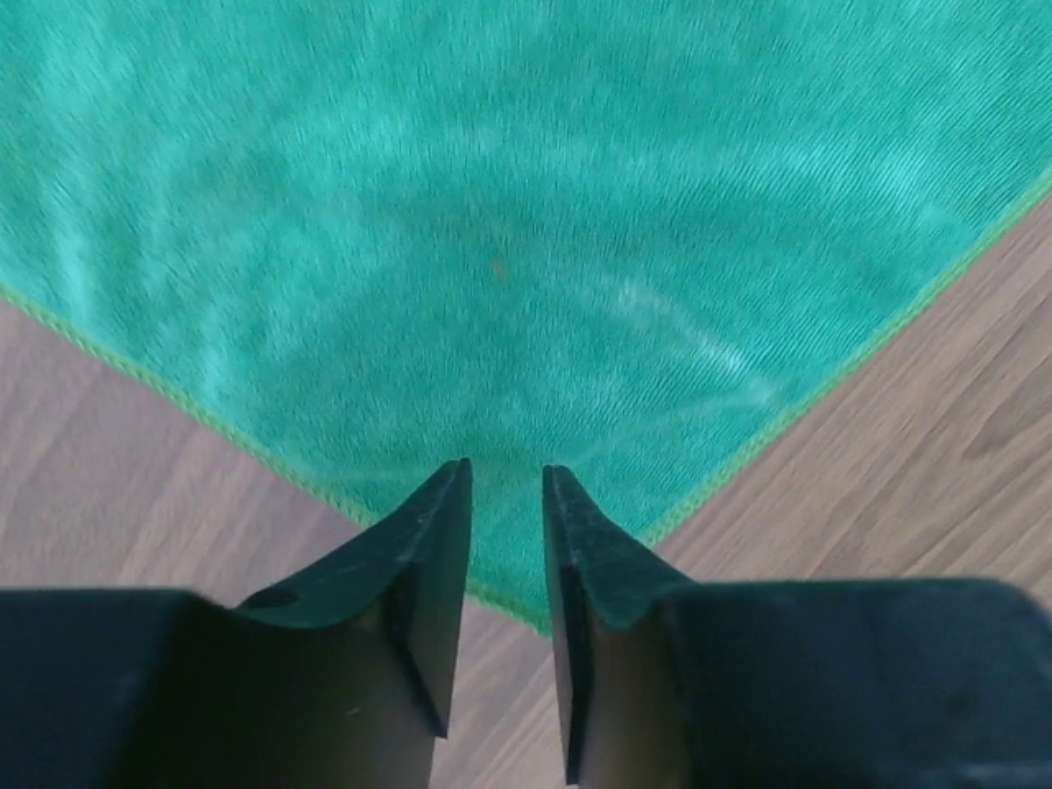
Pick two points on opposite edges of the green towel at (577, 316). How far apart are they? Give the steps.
Actual size ≈ 22.7 cm
Endpoints: (38, 316), (911, 316)
Apparent size = 911 - 38 = 873 px
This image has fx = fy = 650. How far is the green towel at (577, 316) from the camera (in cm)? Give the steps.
Depth = focal length × actual size / apparent size = 650 × 22.7 / 873 = 16.9 cm
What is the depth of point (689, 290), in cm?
16.5
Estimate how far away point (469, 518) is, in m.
0.166
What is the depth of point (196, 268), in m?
0.158
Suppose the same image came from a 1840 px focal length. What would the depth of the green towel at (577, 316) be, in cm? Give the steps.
Depth = focal length × actual size / apparent size = 1840 × 22.7 / 873 = 47.8 cm
